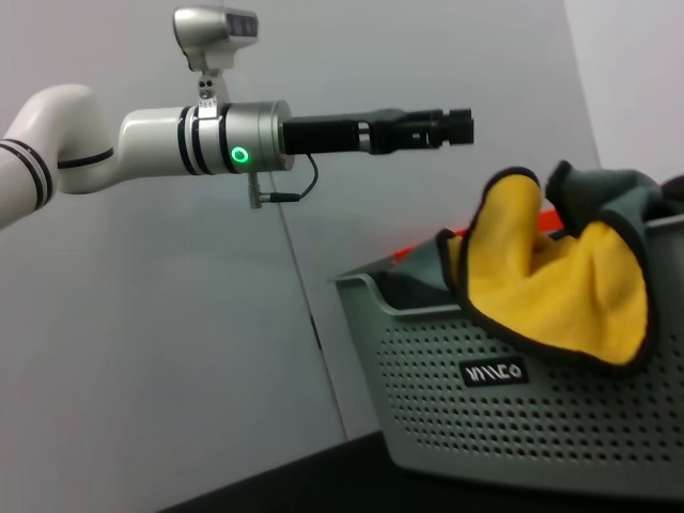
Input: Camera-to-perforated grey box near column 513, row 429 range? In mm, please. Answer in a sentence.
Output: Looking through the camera, the perforated grey box near column 513, row 429 is about 494 millimeters away.
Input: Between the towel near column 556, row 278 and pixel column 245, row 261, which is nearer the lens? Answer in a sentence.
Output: Checking pixel column 245, row 261 against the towel near column 556, row 278, the one with less depth is the towel near column 556, row 278.
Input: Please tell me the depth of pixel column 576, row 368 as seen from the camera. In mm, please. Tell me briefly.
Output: The depth of pixel column 576, row 368 is 445 millimeters.
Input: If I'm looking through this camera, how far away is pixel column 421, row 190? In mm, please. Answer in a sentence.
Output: In this image, the depth of pixel column 421, row 190 is roughly 733 millimeters.
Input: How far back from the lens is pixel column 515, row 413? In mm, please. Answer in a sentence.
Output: From the viewpoint of this photo, pixel column 515, row 413 is 486 millimeters away.
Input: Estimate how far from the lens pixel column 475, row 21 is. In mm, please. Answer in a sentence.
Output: The distance from the camera to pixel column 475, row 21 is 733 millimeters.
